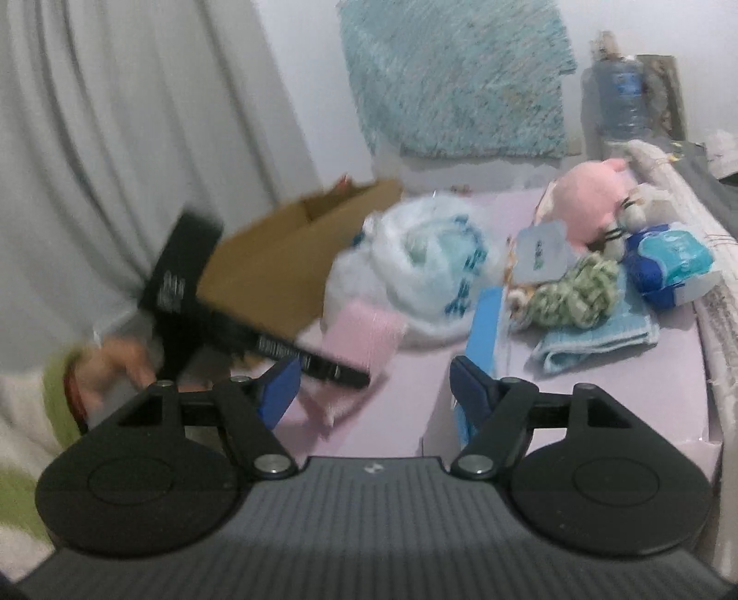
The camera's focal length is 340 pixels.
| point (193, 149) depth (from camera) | 156.6 cm |
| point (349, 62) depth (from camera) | 197.0 cm |
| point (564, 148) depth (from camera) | 160.1 cm |
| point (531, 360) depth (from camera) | 29.9 cm |
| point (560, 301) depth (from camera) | 28.2 cm |
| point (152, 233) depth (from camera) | 141.7 cm |
